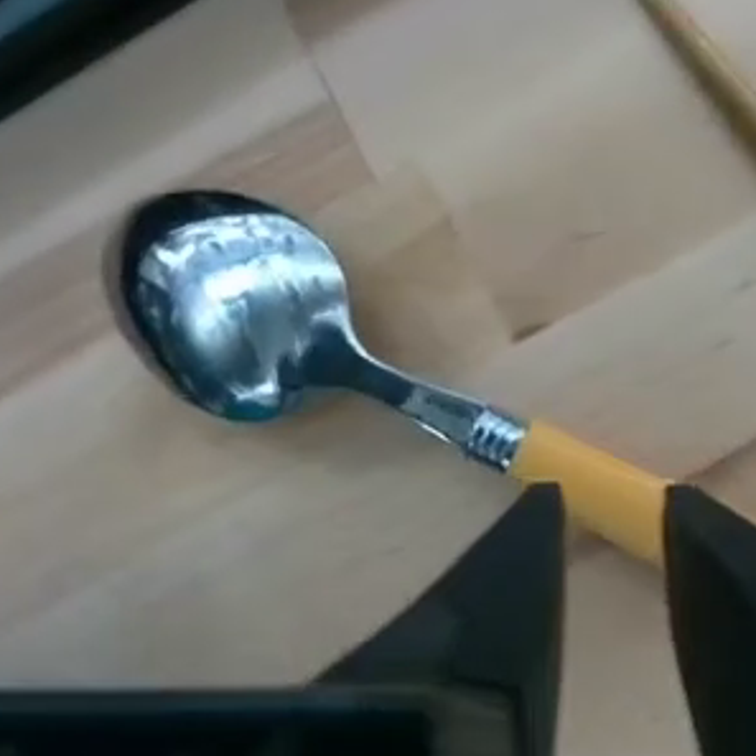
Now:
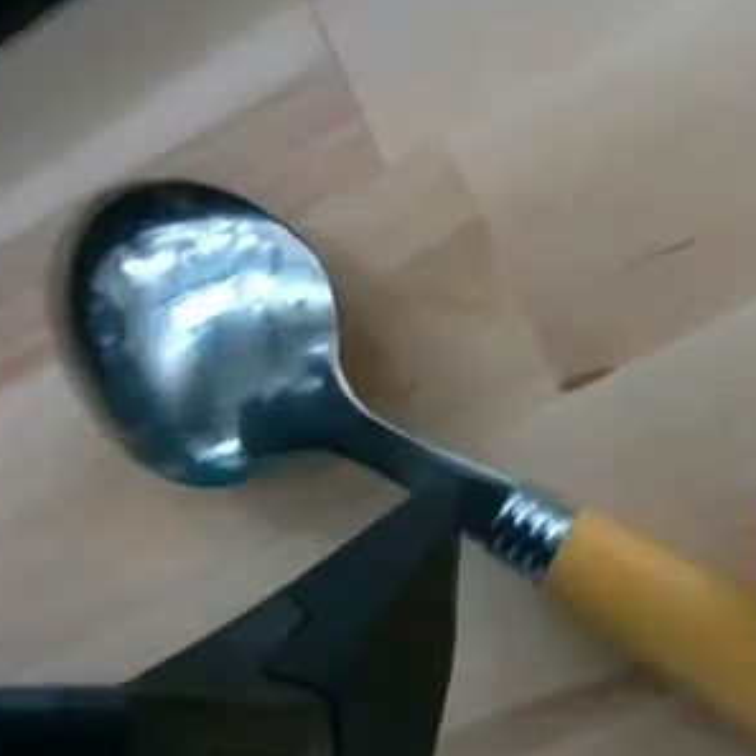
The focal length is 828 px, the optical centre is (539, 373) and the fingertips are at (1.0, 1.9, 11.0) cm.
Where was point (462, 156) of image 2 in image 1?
[432, 171]
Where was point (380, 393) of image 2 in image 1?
[381, 346]
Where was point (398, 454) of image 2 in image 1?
[399, 389]
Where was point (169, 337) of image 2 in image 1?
[204, 307]
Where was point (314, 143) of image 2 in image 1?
[317, 162]
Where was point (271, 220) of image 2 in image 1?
[285, 216]
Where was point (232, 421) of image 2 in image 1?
[270, 369]
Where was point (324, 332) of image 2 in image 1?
[336, 300]
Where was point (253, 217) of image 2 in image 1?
[270, 215]
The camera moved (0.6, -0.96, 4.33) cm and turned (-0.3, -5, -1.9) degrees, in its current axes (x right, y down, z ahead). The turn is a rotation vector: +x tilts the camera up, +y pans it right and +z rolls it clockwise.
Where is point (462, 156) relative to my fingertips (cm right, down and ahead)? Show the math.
In image 1: (432, 171)
Lens distortion: small
Without the rotation = (432, 171) rotated by (0.3, 5, 1.9) degrees = (511, 166)
Shift in x = 511 − 462 = 49 px
Pixels from centre = 511 − 539 = -28 px
Depth = (focal length × move right − pixels from centre × move ahead) / shift = (828 × 0.6 − (-28) × 4.33) / 49 = (496.8 − (-121.24)) / 49 = 618.04 / 49 = 12.6 cm
Right of the camera = (x − centre x) × depth / focal length = (462 − 539) × 12.6 / 828 = -1.2 cm
Down from the camera = (y − centre y) × depth / focal length = (156 − 373) × 12.6 / 828 = -3.3 cm
Offset = (right, down, depth) − fingertips = (-1.2, -3.3, 12.6) − (1.0, 1.9, 11.0) = (-2.2, -5.2, 1.6) cm
Would closing now pinch that exact spot? no
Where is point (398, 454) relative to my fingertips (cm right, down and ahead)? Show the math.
In image 1: (399, 389)
Lens distortion: small
Without the rotation = (399, 389) rotated by (0.3, 5, 1.9) degrees = (472, 381)
Shift in x = 472 − 398 = 74 px
Pixels from centre = 472 − 539 = -67 px
Depth = (focal length × move right − pixels from centre × move ahead) / shift = (828 × 0.6 − (-67) × 4.33) / 74 = (496.8 − (-290.11)) / 74 = 786.91 / 74 = 10.6 cm
Right of the camera = (x − centre x) × depth / focal length = (398 − 539) × 10.6 / 828 = -1.8 cm
Down from the camera = (y − centre y) × depth / focal length = (454 − 373) × 10.6 / 828 = 1.0 cm
Offset = (right, down, depth) − fingertips = (-1.8, 1.0, 10.6) − (1.0, 1.9, 11.0) = (-2.8, -0.9, -0.4) cm
Would closing now pinch that exact spot? maybe
